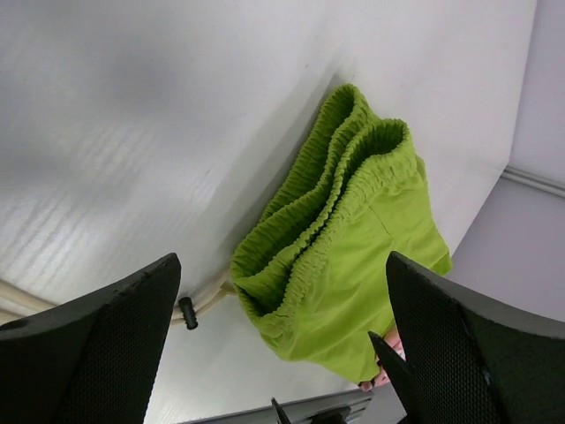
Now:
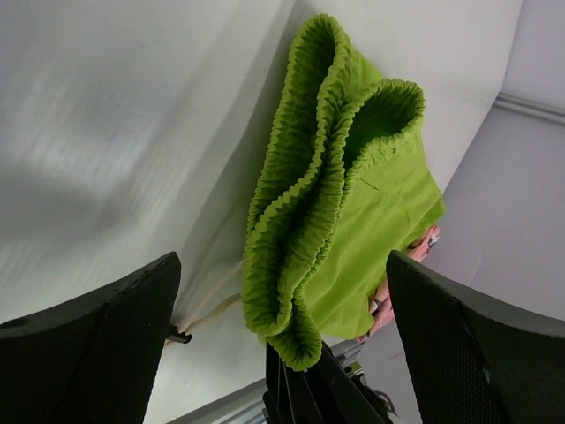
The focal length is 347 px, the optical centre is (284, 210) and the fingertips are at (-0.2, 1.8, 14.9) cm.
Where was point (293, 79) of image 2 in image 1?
[321, 124]
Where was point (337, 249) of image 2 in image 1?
[346, 279]
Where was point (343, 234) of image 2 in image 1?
[352, 265]
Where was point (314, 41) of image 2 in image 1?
[342, 102]
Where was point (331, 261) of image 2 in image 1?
[338, 287]
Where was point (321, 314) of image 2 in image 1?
[325, 342]
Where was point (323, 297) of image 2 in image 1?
[327, 325]
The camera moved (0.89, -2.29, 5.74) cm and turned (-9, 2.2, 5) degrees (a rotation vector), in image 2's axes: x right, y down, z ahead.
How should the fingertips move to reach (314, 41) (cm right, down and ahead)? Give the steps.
Match in image 1: (342, 102)
Lens distortion: small
Without the rotation = (342, 102) rotated by (9, -2.2, -5) degrees = (319, 35)
Parallax in y = 35 − 41 = -6 px, too small to triangulate
Estimated depth ≈ 17.9 cm
Right of the camera = (x − centre x) × depth ÷ focal length = (314 − 284) × 17.9 ÷ 347 = 1.5 cm
Down from the camera = (y − centre y) × depth ÷ focal length = (41 − 210) × 17.9 ÷ 347 = -8.7 cm
Offset = (right, down, depth) − fingertips = (1.5, -8.7, 17.9) − (-0.2, 1.8, 14.9) = (1.7, -10.5, 3.0) cm
Is that point where the fingertips would close? no
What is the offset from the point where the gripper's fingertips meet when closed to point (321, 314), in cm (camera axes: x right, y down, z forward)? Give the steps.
Match in image 1: (325, 342)
Lens distortion: small
Without the rotation = (325, 342) rotated by (9, -2.2, -5) degrees = (319, 279)
Parallax in y = 279 − 314 = -35 px
Pixels from centre = 279 − 210 = 69 px
Depth = (focal length × move down − pixels from centre × move ahead) ÷ parallax = (347 × (-2.29) − 69 × 5.74) ÷ (-35) = (-794.63 − 396.06) ÷ (-35) = -1190.69 ÷ (-35) = 34.0 cm
Right of the camera = (x − centre x) × depth ÷ focal length = (321 − 284) × 34.0 ÷ 347 = 3.6 cm
Down from the camera = (y − centre y) × depth ÷ focal length = (314 − 210) × 34.0 ÷ 347 = 10.2 cm
Offset = (right, down, depth) − fingertips = (3.6, 10.2, 34.0) − (-0.2, 1.8, 14.9) = (3.8, 8.4, 19.1) cm
Is that point where the fingertips would close? no
